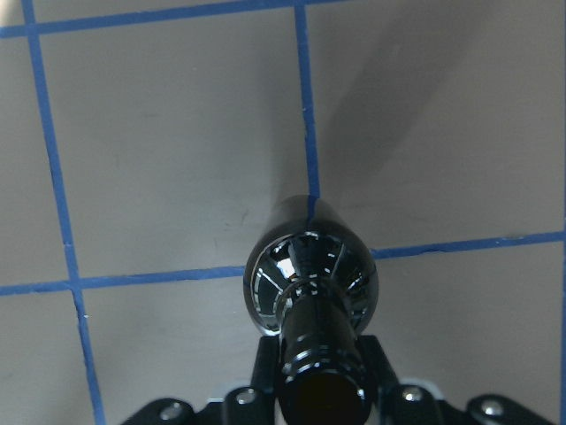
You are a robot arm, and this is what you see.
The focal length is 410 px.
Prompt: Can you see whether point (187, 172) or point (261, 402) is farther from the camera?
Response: point (187, 172)

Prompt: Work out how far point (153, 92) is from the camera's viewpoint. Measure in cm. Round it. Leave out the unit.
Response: 38

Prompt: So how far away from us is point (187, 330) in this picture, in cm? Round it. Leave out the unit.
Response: 42

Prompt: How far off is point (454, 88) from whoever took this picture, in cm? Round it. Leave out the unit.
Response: 38

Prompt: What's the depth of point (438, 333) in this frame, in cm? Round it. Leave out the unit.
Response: 42

